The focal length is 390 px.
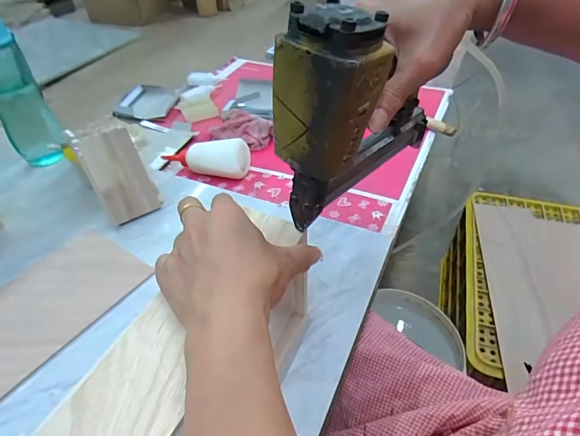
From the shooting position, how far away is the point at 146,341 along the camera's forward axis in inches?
10.63

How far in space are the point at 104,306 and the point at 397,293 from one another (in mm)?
595

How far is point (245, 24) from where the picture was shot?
1260mm

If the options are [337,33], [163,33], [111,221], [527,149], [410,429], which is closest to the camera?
[337,33]

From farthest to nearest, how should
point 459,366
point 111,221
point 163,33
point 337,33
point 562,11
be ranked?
1. point 163,33
2. point 459,366
3. point 111,221
4. point 562,11
5. point 337,33

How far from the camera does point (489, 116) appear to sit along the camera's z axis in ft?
6.94

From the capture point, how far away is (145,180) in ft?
1.90

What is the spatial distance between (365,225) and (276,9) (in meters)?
1.11

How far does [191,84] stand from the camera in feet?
3.12

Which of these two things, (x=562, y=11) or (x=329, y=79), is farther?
(x=562, y=11)

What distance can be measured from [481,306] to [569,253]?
32.6 cm

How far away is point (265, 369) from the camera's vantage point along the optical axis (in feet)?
0.65

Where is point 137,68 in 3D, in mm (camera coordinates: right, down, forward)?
(-410, -401, 1045)

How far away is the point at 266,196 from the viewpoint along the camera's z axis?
0.62 meters

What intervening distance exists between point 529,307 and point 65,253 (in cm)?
103.8

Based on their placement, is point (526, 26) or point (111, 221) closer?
point (526, 26)

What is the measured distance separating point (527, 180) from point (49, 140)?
179.4 centimetres

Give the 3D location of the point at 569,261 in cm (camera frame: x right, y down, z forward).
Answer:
(72.0, 11.3, 100.4)

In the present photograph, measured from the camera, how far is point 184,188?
616 millimetres

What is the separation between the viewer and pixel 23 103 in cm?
63.9

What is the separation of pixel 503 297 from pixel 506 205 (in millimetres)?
285

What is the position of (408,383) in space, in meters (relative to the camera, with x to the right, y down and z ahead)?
(0.139, 0.194, 0.456)
